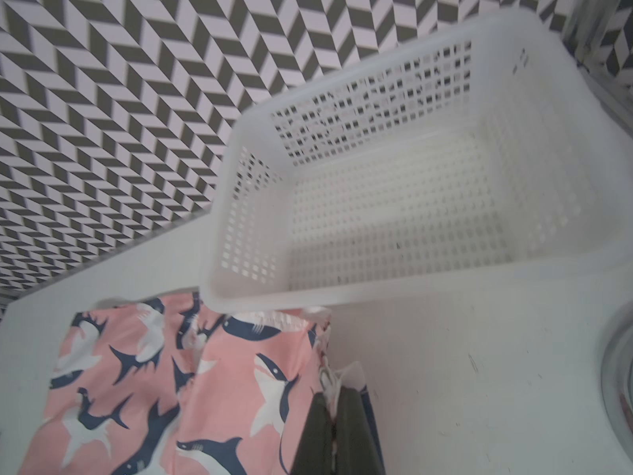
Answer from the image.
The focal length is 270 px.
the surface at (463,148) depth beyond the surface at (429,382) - 99 mm
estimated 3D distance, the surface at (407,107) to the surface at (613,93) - 229 mm
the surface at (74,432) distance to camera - 332 mm
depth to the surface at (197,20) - 286 mm
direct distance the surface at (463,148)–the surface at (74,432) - 617 mm
